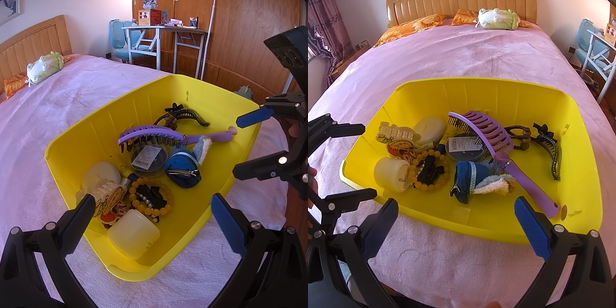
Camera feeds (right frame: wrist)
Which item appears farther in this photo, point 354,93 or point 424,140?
point 354,93

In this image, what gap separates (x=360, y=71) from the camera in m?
0.672

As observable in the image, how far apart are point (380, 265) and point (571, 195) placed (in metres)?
0.334

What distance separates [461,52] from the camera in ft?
1.752

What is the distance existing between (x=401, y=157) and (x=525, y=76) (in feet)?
1.460

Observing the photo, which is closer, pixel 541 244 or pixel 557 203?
pixel 541 244

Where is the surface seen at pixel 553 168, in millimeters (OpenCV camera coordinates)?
(167, 25, 226)

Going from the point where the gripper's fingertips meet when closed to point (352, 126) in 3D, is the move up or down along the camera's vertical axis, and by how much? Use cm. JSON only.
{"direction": "up", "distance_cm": 7.9}

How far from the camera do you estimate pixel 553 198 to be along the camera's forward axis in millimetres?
209

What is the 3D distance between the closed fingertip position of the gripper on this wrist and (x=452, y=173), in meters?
0.133

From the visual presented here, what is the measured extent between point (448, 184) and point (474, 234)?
155 mm

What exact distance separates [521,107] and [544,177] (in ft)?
0.448

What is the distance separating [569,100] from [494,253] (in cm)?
27.7

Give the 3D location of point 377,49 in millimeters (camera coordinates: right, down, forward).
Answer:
(-783, -993, 920)

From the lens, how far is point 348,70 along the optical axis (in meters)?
0.780

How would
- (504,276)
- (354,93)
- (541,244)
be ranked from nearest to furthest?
(541,244) < (504,276) < (354,93)

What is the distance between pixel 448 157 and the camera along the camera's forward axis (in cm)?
26.9

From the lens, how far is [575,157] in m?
0.170

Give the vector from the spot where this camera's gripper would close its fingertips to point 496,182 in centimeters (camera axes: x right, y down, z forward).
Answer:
(4.8, -0.4, 5.4)

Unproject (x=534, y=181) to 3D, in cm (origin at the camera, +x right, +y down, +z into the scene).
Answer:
(12.9, 4.8, 23.3)

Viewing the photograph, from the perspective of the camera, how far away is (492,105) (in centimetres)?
26.8

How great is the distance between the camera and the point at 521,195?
0.733ft

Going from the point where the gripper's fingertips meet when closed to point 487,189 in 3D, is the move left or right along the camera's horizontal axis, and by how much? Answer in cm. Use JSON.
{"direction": "right", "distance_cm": 3.7}

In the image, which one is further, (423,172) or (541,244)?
(423,172)

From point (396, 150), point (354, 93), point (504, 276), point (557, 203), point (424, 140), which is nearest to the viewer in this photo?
point (504, 276)

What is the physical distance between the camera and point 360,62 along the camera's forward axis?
0.819 m

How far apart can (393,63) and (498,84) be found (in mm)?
630
